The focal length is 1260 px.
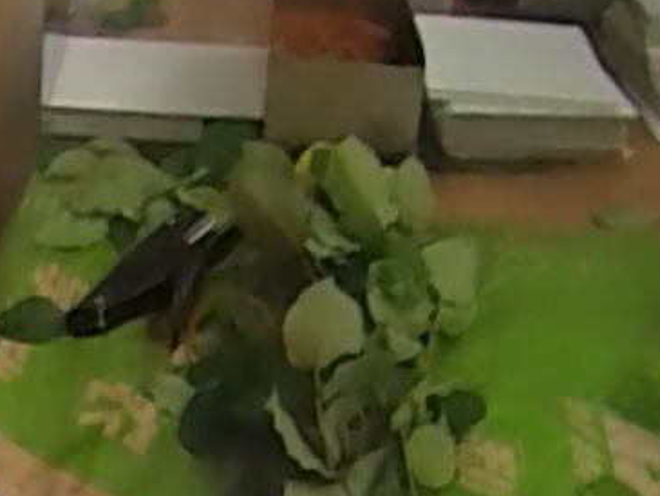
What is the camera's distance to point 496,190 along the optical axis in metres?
1.070

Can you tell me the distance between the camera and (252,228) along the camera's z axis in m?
0.871

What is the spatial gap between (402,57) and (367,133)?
83mm

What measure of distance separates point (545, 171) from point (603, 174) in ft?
0.176

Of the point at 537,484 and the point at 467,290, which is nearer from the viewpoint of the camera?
the point at 537,484

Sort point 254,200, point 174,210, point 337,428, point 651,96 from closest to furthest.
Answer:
point 337,428, point 254,200, point 174,210, point 651,96

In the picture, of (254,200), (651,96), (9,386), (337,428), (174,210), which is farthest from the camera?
(651,96)

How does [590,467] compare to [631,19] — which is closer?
[590,467]

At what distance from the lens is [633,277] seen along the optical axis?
37.04 inches

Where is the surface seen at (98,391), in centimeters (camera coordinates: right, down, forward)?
(-13.7, 8.5, 74.3)

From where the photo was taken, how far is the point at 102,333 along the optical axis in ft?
2.610

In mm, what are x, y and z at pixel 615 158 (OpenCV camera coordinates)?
(242, -76, 1073)

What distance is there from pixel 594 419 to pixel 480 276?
14.7 cm

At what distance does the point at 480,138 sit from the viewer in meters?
1.037

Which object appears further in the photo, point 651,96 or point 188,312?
point 651,96

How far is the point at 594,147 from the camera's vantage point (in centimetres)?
105.7

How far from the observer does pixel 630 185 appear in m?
1.098

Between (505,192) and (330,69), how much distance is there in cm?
19.9

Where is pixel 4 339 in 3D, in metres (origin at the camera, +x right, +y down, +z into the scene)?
(-0.202, 0.057, 0.779)

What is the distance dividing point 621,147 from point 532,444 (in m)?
0.401

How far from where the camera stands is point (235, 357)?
73.3 centimetres

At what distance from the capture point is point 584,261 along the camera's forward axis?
0.955 metres

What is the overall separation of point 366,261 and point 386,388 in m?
0.104
